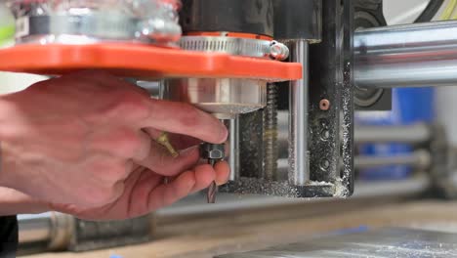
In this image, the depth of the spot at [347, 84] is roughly 82.9 cm.
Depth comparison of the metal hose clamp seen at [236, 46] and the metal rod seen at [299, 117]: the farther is the metal rod.
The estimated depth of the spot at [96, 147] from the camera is 66.0 cm.
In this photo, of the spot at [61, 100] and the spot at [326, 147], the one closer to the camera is the spot at [61, 100].
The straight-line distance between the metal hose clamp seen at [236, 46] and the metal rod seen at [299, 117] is 13.7 cm.
